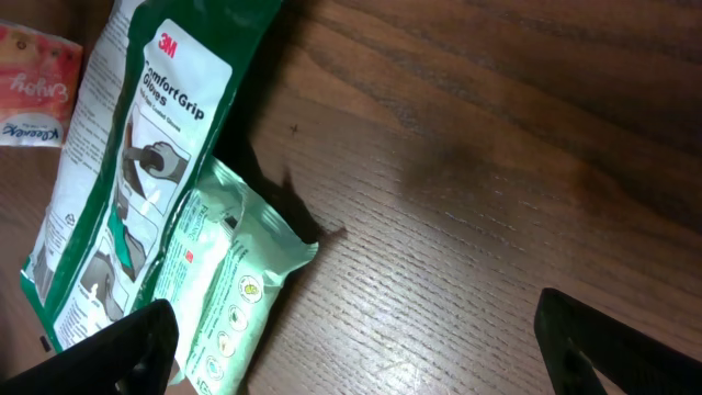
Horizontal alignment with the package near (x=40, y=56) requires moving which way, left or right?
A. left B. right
A.
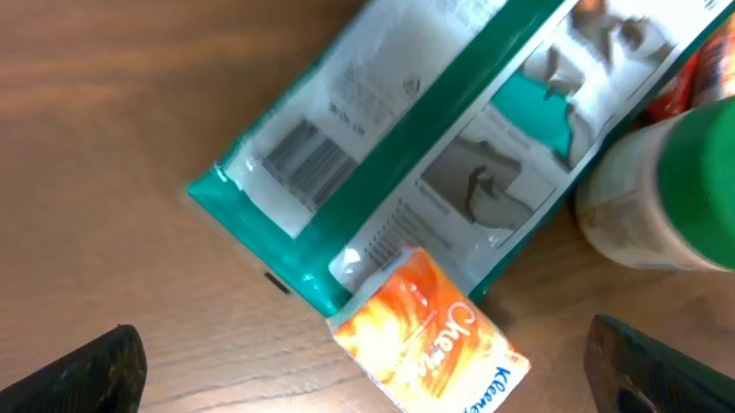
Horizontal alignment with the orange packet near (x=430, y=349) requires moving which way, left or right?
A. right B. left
A.
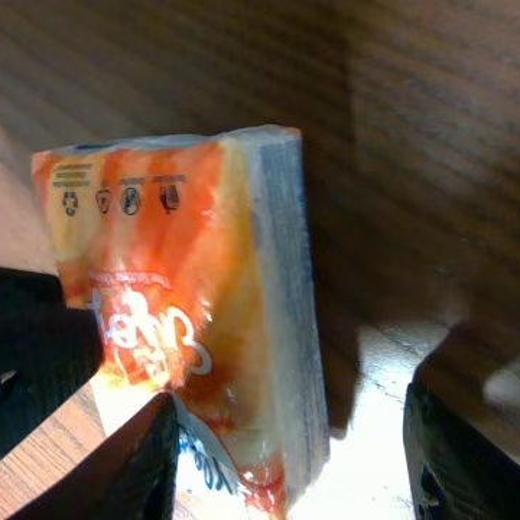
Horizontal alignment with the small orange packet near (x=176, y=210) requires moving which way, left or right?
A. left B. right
A.
